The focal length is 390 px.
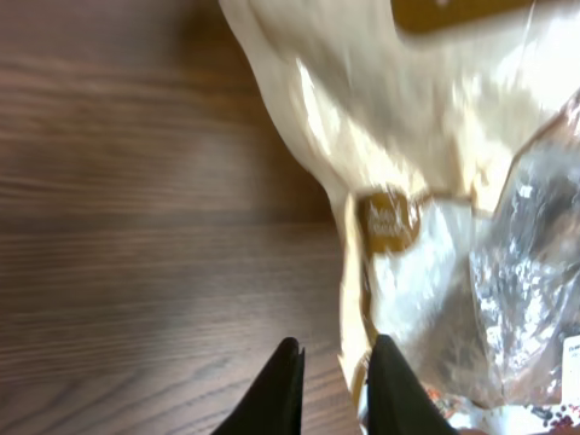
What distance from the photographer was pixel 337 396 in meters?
0.268

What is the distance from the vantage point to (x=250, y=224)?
22.6 centimetres

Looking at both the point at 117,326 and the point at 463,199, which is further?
the point at 117,326

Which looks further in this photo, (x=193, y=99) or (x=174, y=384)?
(x=174, y=384)

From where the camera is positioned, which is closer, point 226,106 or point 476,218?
point 476,218

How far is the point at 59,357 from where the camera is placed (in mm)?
216

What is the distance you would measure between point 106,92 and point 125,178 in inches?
1.63

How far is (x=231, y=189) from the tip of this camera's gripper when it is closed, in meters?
0.140

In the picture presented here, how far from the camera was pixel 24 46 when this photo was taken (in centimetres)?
18.3

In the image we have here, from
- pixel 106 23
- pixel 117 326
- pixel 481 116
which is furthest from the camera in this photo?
pixel 117 326

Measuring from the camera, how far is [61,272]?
208 millimetres

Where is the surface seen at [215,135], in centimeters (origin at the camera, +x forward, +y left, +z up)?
(21.1, 3.8, 4.3)

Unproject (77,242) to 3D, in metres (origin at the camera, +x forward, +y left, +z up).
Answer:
(0.206, 0.105, -0.012)

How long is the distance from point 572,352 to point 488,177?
0.066 metres

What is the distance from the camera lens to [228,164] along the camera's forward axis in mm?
216

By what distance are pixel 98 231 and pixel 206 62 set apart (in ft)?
0.332

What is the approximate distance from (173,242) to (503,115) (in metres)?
0.173

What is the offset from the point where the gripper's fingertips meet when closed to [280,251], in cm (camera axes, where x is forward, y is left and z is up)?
(14.0, 1.3, 1.4)

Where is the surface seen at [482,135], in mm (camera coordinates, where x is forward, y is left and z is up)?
(99, -51, 22)

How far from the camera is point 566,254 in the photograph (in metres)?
0.104

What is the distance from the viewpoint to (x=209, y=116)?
208 mm

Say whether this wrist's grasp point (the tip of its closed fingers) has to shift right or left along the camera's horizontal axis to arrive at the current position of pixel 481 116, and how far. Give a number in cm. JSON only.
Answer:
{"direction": "right", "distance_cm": 4.2}

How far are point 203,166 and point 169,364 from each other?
11.6 centimetres

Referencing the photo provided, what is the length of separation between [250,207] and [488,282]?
0.141 meters

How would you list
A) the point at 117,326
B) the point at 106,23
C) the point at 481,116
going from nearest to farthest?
the point at 481,116, the point at 106,23, the point at 117,326

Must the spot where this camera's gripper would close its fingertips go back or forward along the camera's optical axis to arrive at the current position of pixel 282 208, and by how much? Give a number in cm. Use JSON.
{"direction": "forward", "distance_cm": 13.4}

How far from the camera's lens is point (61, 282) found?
209mm
